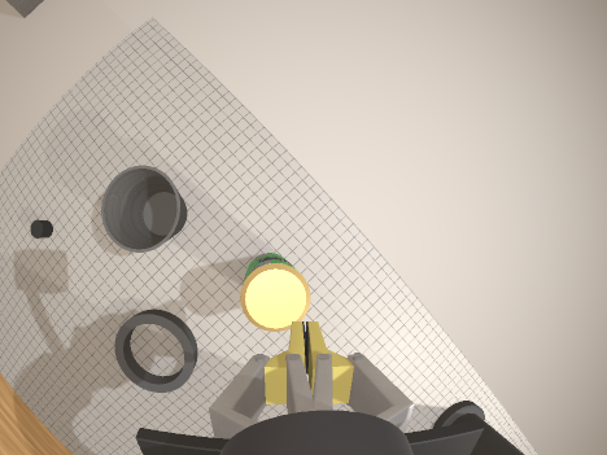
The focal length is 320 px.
Please determine how far apart the can at (274, 293) and the point at (285, 134) are. Give it in mm. Reply in plain English. Somewhere around 860 mm.
Who's closer to the camera, the can at (274, 293) or the cup at (143, 209)? Reply in plain English. The can, it seems.
The point at (204, 125): more than 220 mm from the lens or not? Yes or no? Yes.
Please determine how far apart the cup at (143, 209) and the cap at (42, 228) are. Give it in mm. Reply in plain English. About 140 mm, straight-line.
What distance separates the cap at (42, 228) from the camera? Give it in mm. Reply in plain English. 305 mm or so.
What's the distance to the point at (285, 134) from the camera position? Give it in mm. Reply in plain English. Approximately 1019 mm.
Give me the depth of the point at (492, 200). Give it in mm. Reply in plain English. I'd say 1126 mm.
What is the depth value of the point at (488, 372)? Give it in mm. Reply in plain English. The camera is 1119 mm from the point at (488, 372).
